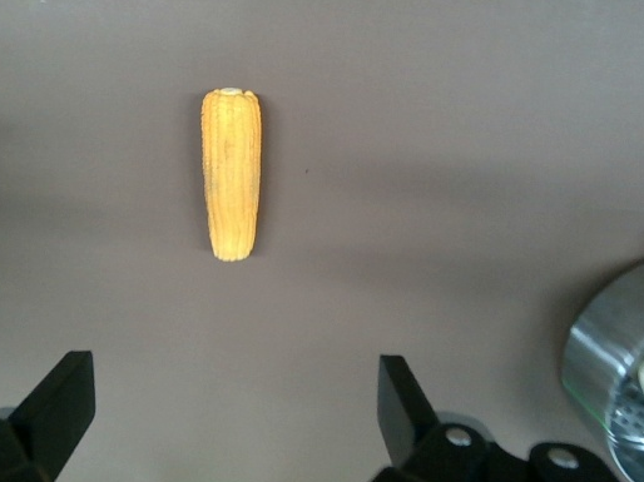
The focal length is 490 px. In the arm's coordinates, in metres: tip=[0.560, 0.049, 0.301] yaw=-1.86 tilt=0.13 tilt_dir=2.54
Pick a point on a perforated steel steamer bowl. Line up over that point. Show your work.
Perforated steel steamer bowl: pixel (622, 328)
Where the gripper would land: (271, 175)
Gap right in the image: about 0.318 m
Gap up in the image: about -0.131 m
Image right, in the arm's axes = (cos(yaw), sin(yaw)) = (cos(-1.86), sin(-1.86)) = (-0.285, -0.958)
Image up, in the arm's axes = (-sin(yaw), cos(yaw)) = (0.958, -0.285)
Move = gap right * image right + gap up * image up = 0.318 * (-0.285, -0.958) + (-0.131) * (0.958, -0.285) = (-0.216, -0.267) m
Target = tip + move = (0.560, 0.049) + (-0.216, -0.267) = (0.344, -0.218) m
Length of the move = sqrt((-0.216)^2 + (-0.267)^2) = 0.343 m
Lined up already (within 0.02 m)? 0.343 >= 0.02, so no
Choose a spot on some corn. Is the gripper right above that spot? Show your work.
Corn: pixel (232, 113)
Where the gripper would land: (271, 175)
Gap right in the image: about -0.030 m
Gap up in the image: about 0.062 m
Image right, in the arm's axes = (cos(yaw), sin(yaw)) = (cos(-1.86), sin(-1.86)) = (-0.285, -0.958)
Image up, in the arm's axes = (-sin(yaw), cos(yaw)) = (0.958, -0.285)
Move = gap right * image right + gap up * image up = -0.030 * (-0.285, -0.958) + 0.062 * (0.958, -0.285) = (0.068, 0.011) m
Target = tip + move = (0.560, 0.049) + (0.068, 0.011) = (0.628, 0.060) m
Length of the move = sqrt(0.068^2 + 0.011^2) = 0.069 m
Lined up (within 0.02 m)? 0.069 >= 0.02, so no
